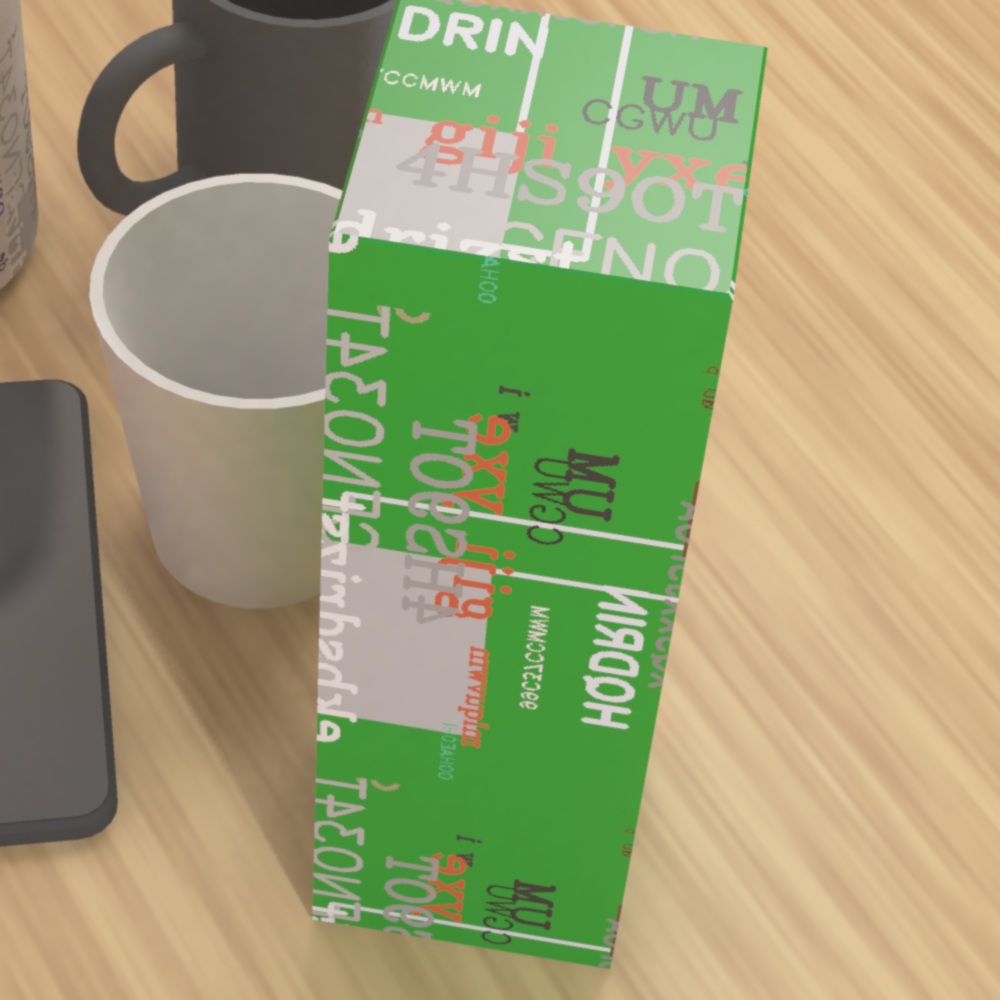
1. how far the box near (515, 460) from the cup near (228, 331)
Report lengths in cm. A rough figure will do.
21
2. Say the depth of the box near (515, 460). Report lengths in cm. A rough figure will do.
49
3. Quick one: depth of the cup near (228, 331)? Report lengths in cm. A rough figure will do.
68
4. Could you estimate how far the surface at (399, 600) is from the camera? Report lengths in cm. A rough figure will do.
53
5. Distance of the surface at (47, 583) from the lens? Report lengths in cm. A rough figure will do.
67
6. How far from the camera would you say the surface at (715, 149) is? Report lengths in cm. A rough figure will do.
48
7. What's the distance from my viewpoint to the surface at (207, 419)? Report lengths in cm. A rough figure will do.
61
